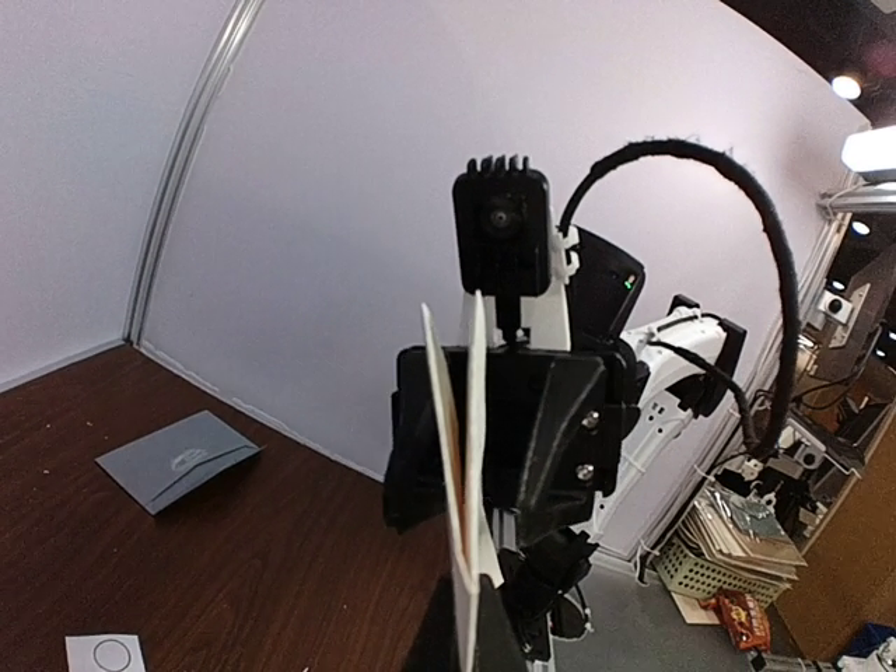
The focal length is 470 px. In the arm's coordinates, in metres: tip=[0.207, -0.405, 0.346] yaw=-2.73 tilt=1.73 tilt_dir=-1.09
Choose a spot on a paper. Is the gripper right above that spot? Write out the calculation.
Paper: pixel (101, 651)
Going straight down, the gripper lands: below the picture
Error right in the picture ~ -0.183 m
Error up in the picture ~ 0.105 m
Picture right, in the arm's axes = (cos(yaw), sin(yaw)) = (cos(-2.73), sin(-2.73)) = (-0.916, -0.400)
Picture up, in the arm's axes = (-sin(yaw), cos(yaw)) = (0.400, -0.916)
Move = error right * picture right + error up * picture up = -0.183 * (-0.916, -0.400) + 0.105 * (0.400, -0.916) = (0.210, -0.023) m
New position = tip + move = (0.207, -0.405) + (0.210, -0.023) = (0.417, -0.428) m
Length of the move = sqrt(0.210**2 + (-0.023)**2) = 0.211 m
Lined up (within 0.02 m)? 0.211 >= 0.02, so no
